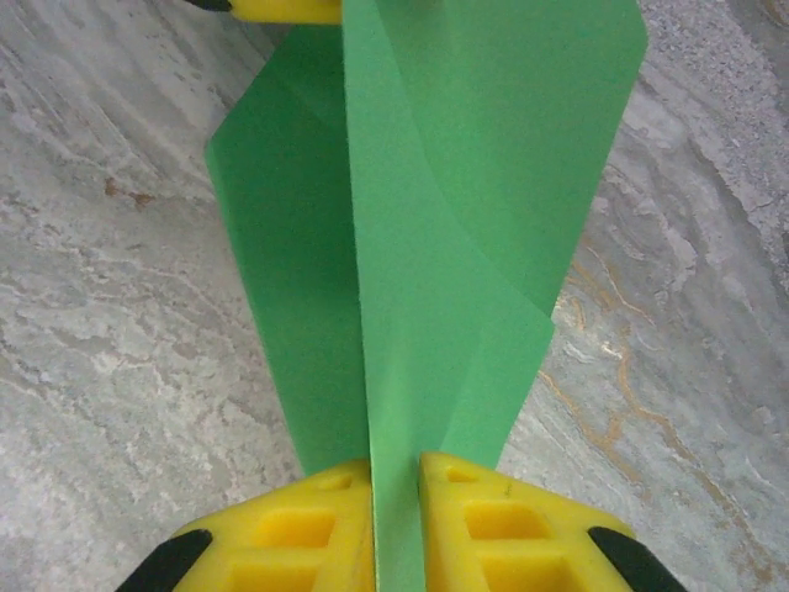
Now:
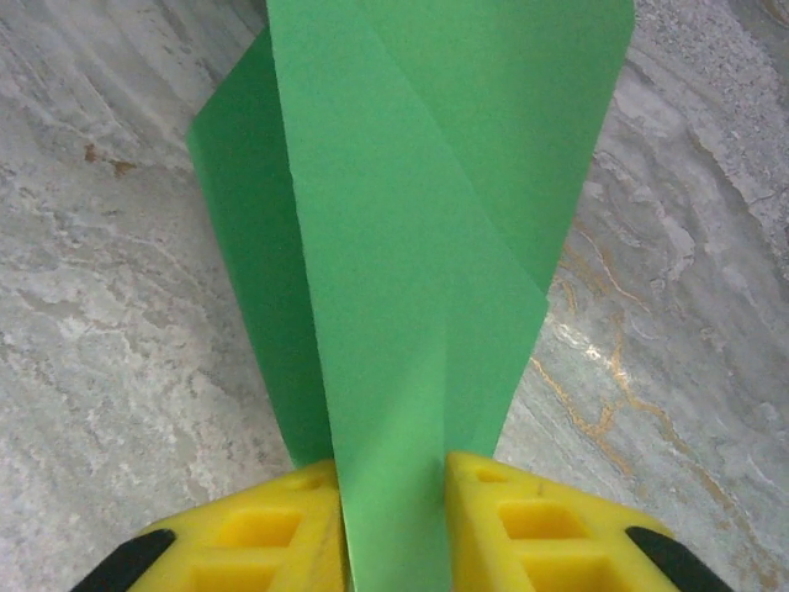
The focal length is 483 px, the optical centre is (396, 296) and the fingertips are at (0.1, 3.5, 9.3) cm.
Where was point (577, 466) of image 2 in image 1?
[587, 475]
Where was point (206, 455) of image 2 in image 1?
[241, 481]
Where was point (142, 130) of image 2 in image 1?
[159, 161]
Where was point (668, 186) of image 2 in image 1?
[671, 198]
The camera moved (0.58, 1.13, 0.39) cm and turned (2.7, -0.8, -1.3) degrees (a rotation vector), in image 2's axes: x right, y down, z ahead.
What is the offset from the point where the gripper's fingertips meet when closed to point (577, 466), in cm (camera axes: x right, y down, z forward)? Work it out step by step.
Same point in image 1: (587, 475)
Lens distortion: small
Corrected for the turn = (587, 475) rotated by (-2.7, 0.8, 1.3) degrees = (594, 507)
Disparity in y = 507 - 466 = 41 px
Pixels from centre = 507 - 296 = 211 px
Depth = (focal length × move down - pixels from centre × move ahead) / disparity = (483 × 1.13 - 211 × 0.39) / 41 = (545.79 - 82.29) / 41 = 463.5 / 41 = 11.3 cm
Right of the camera = (x - centre x) × depth / focal length = (577 - 396) × 11.3 / 483 = 4.2 cm
Down from the camera = (y - centre y) × depth / focal length = (466 - 296) × 11.3 / 483 = 4.0 cm
From the fingertips = (right, down, depth) - fingertips = (4.2, 4.0, 11.3) - (0.1, 3.5, 9.3) = (4.1, 0.5, 2.0) cm
Between the fingers? no
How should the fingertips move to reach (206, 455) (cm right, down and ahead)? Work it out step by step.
Same point in image 1: (241, 481)
Lens distortion: small
Corrected for the turn = (241, 481) rotated by (-2.7, 0.8, 1.3) degrees = (241, 503)
Disparity in y = 503 - 455 = 48 px
Pixels from centre = 503 - 296 = 207 px
Depth = (focal length × move down - pixels from centre × move ahead) / disparity = (483 × 1.13 - 207 × 0.39) / 48 = (545.79 - 80.73) / 48 = 465.06 / 48 = 9.7 cm
Right of the camera = (x - centre x) × depth / focal length = (206 - 396) × 9.7 / 483 = -3.8 cm
Down from the camera = (y - centre y) × depth / focal length = (455 - 296) × 9.7 / 483 = 3.2 cm
From the fingertips = (right, down, depth) - fingertips = (-3.8, 3.2, 9.7) - (0.1, 3.5, 9.3) = (-3.9, -0.3, 0.4) cm
Between the fingers? maybe
